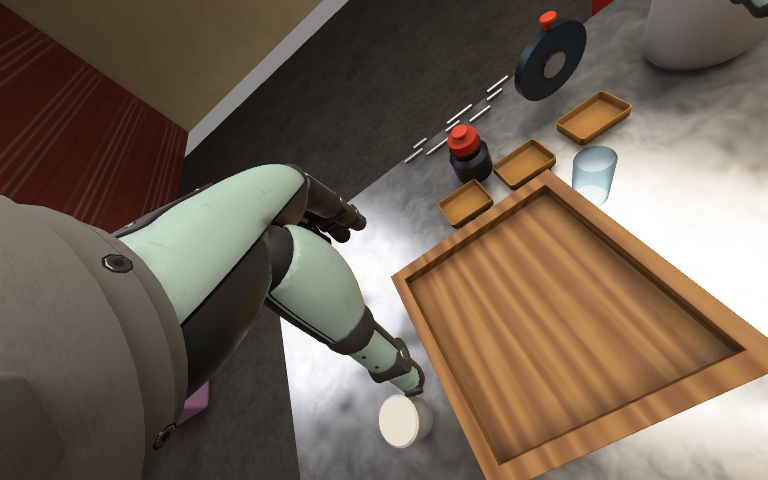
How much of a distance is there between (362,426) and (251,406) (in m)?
1.770

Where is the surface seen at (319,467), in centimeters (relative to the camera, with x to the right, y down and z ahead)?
(-15.2, 53.7, 65.2)

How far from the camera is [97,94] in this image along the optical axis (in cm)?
442.4

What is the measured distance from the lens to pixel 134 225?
0.216ft

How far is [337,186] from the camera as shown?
2541mm

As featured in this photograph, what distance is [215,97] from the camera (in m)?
5.610

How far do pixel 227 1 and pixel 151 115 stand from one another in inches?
97.63

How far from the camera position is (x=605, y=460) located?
43.4 centimetres

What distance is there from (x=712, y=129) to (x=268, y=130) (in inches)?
165.94

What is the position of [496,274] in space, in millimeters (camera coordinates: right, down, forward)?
(248, 76, 610)

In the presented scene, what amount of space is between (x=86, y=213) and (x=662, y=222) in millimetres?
4870

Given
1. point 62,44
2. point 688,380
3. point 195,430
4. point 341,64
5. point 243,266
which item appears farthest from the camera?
point 62,44

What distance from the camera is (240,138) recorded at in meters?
4.260

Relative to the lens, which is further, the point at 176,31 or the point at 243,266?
the point at 176,31

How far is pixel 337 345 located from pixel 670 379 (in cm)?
57.5

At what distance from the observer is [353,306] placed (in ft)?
0.336

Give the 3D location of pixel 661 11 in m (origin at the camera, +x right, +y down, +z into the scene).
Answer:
(0.565, -0.465, 0.563)

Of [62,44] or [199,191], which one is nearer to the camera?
[199,191]

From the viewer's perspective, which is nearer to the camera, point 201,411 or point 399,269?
point 399,269

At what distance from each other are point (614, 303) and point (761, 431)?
0.214 meters

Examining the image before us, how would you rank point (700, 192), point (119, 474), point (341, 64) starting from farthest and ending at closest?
point (341, 64), point (700, 192), point (119, 474)

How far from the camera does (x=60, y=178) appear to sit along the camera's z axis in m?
3.237

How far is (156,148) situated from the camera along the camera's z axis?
4824 millimetres
